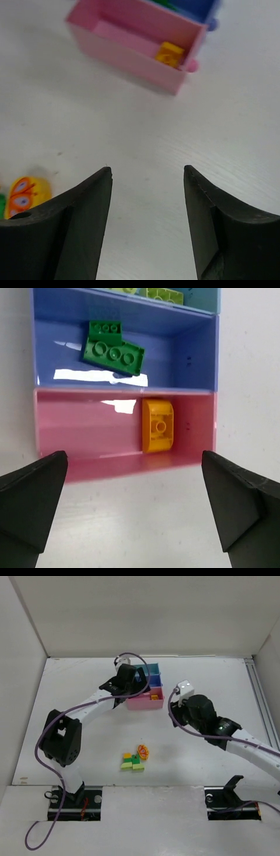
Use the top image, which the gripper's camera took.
| the table seen at x=248, y=117 to point x=75, y=154 dist (millimeters) | 262 |
| estimated depth of the table seen at x=248, y=117 (millimeters) | 338 |
| point x=232, y=113 distance from viewpoint (millimeters) | 340 |
| camera depth of point x=179, y=121 (millimeters) | 340 |
| point x=75, y=154 distance from lens (millimeters) | 336 |
| point x=277, y=67 camera depth (millimeters) | 353 |
